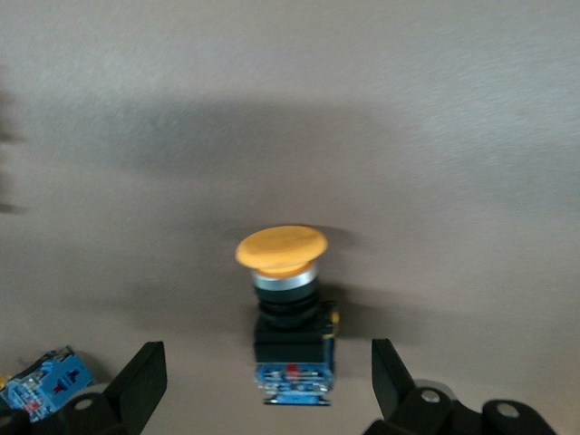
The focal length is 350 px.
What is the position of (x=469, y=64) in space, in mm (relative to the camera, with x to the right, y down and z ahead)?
(71, -62, 139)

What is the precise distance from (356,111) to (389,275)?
0.252 feet

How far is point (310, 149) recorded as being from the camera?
0.16 meters

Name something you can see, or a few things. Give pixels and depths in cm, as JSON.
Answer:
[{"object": "yellow-capped button", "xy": [288, 303], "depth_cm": 14.7}]

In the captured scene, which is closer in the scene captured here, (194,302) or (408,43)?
(408,43)

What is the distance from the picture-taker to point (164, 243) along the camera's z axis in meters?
0.18

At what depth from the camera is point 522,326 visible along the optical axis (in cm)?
16.3

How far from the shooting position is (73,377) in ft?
0.66

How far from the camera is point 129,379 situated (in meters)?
0.12

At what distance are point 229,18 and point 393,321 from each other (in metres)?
0.16

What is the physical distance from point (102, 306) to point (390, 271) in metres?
0.16

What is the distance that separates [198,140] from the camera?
0.17 metres

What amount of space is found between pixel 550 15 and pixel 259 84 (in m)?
0.12

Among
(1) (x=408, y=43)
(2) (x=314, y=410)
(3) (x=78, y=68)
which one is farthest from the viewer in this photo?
(2) (x=314, y=410)

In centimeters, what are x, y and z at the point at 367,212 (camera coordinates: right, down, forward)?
(3.4, -0.3, 16.1)

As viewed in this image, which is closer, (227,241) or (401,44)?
(401,44)

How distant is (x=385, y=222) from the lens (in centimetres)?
16.1

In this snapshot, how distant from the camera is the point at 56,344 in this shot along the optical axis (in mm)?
210
